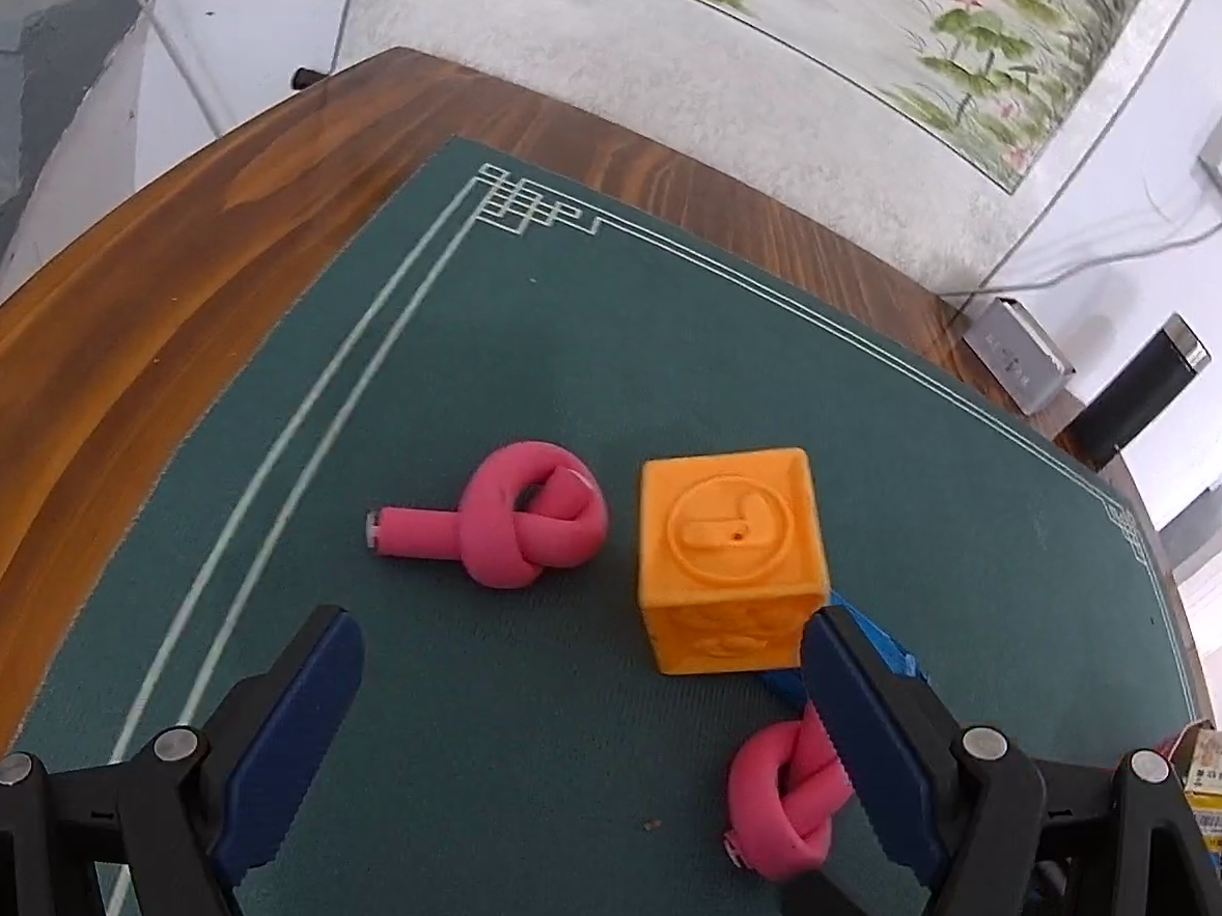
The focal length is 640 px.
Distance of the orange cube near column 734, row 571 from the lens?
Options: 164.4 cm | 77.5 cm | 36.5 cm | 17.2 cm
17.2 cm
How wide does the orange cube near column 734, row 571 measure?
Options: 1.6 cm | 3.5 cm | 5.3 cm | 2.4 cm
5.3 cm
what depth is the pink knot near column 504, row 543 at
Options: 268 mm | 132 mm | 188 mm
188 mm
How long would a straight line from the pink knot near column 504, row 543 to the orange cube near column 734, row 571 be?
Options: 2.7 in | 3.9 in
2.7 in
